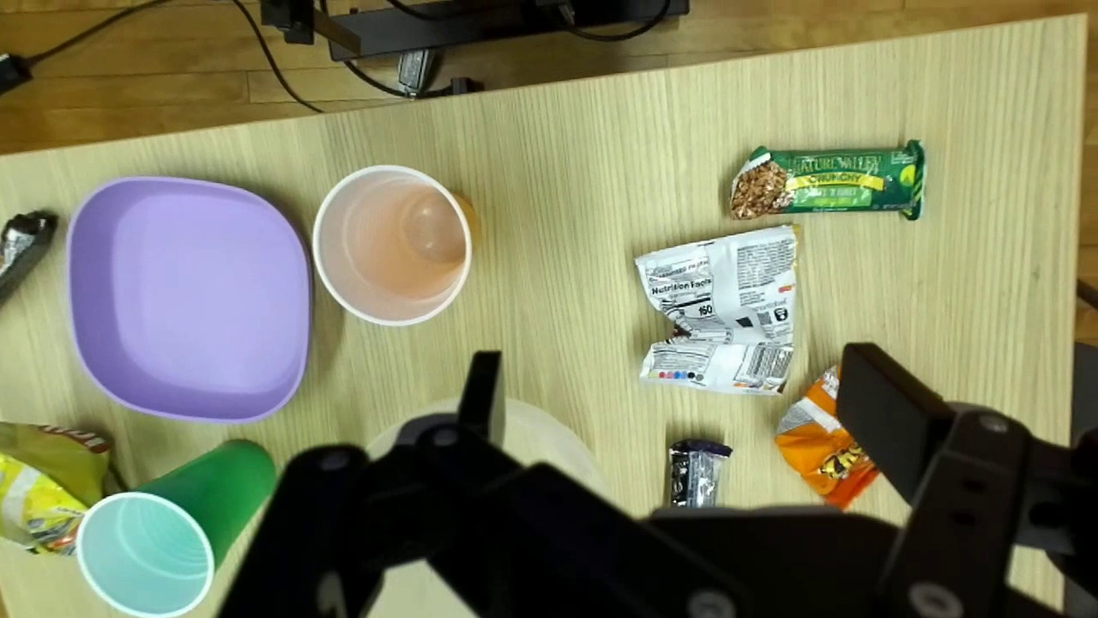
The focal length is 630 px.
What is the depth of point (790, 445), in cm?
44.2
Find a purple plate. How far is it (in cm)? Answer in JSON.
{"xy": [190, 295], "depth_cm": 49.3}
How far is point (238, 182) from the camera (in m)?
0.475
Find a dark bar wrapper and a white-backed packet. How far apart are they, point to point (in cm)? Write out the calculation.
Dark bar wrapper: pixel (699, 472), depth ≈ 48.1 cm
White-backed packet: pixel (720, 313), depth ≈ 44.8 cm
Offset in the image plane ≈ 12.3 cm
Depth offset = 48.1 - 44.8 = 3.3 cm
Distance = √(offset in the image plane² + depth offset²) = √(12.3² + 3.3²) = 12.7 cm
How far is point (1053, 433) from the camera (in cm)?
47.7
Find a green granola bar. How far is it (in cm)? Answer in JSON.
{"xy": [832, 182], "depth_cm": 42.6}
